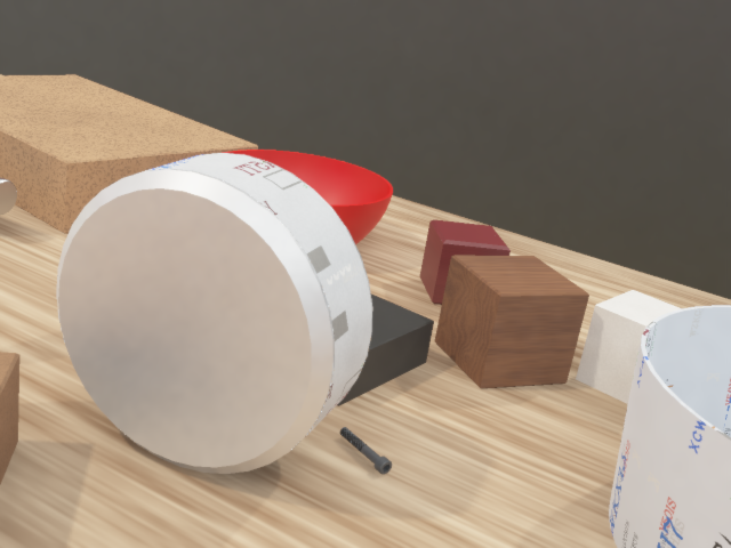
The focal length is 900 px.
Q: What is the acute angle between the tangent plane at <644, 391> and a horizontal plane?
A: 86°
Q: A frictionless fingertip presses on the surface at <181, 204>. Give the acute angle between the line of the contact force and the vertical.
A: 90°
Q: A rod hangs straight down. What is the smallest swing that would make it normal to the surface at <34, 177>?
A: 90°
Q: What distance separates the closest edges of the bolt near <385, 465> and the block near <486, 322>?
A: 6.5 centimeters
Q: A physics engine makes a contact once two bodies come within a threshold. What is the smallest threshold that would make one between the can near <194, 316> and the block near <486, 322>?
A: 7.6 centimeters
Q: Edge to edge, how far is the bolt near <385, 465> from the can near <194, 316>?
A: 1.6 centimeters
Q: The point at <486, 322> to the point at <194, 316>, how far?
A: 12.5 centimeters
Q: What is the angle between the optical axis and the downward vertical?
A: 69°
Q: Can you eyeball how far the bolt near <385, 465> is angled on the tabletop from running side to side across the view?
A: 53°
